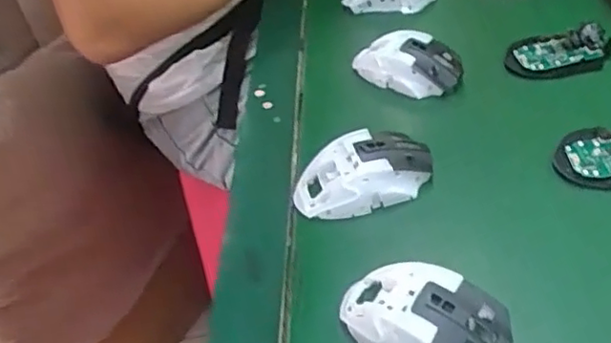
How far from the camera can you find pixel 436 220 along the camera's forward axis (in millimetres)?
497

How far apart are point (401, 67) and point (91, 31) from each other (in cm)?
31.1

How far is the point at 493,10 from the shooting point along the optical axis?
0.710 meters

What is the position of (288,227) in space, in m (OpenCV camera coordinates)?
(-0.011, 0.045, 0.507)

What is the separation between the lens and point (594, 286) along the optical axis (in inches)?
16.44

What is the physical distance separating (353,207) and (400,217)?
0.039m

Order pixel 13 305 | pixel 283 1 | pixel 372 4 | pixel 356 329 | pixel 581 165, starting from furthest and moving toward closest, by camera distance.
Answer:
pixel 13 305 > pixel 283 1 > pixel 372 4 > pixel 581 165 > pixel 356 329

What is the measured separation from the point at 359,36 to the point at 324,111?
0.097 metres

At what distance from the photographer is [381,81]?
0.621m

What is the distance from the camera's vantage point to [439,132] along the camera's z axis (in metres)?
0.575

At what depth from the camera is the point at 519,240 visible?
0.464 meters

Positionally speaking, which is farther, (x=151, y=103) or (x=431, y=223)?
(x=151, y=103)

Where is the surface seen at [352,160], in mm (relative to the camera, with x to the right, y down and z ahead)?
(40, -9, 503)

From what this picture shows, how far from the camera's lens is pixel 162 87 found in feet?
2.766

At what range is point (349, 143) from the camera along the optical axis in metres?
0.514

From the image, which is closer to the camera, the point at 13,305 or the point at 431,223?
the point at 431,223

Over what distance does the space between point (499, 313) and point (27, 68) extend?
28.98 inches

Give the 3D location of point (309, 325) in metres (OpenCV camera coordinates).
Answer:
(0.005, 0.105, 0.435)

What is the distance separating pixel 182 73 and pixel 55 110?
234 mm

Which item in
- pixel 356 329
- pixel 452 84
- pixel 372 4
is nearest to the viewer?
pixel 356 329

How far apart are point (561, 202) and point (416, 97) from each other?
191 millimetres

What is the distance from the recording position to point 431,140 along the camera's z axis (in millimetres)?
574
